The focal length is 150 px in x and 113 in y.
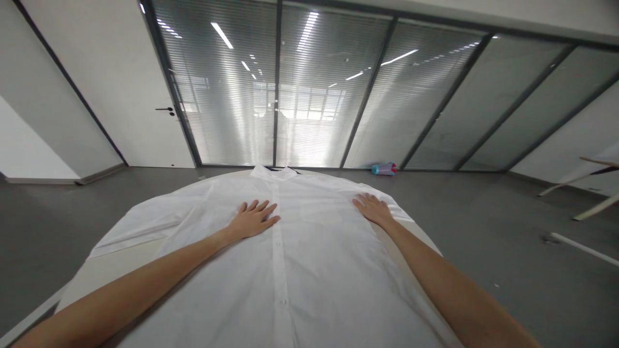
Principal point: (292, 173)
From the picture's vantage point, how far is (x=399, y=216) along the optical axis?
0.477 metres

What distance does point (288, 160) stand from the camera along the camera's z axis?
3.450m

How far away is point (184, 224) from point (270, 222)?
8.59 inches

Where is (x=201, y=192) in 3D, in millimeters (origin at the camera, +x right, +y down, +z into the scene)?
(-297, 81, 502)

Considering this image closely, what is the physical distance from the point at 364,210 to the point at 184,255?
465 millimetres

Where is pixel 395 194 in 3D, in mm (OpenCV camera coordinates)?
(1578, 417, 2316)

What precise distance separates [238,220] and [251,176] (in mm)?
258

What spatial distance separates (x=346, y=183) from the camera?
0.610 m

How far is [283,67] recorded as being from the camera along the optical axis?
3.212 meters

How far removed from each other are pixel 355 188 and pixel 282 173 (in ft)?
0.989

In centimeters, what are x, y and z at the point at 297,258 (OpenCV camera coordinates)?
(1.2, 22.4, 30.8)

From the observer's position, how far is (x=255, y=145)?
5.497 metres

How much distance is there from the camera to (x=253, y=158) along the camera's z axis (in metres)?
5.421

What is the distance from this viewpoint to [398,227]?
39.8cm

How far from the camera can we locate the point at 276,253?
317mm

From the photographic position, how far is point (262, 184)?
56.7cm
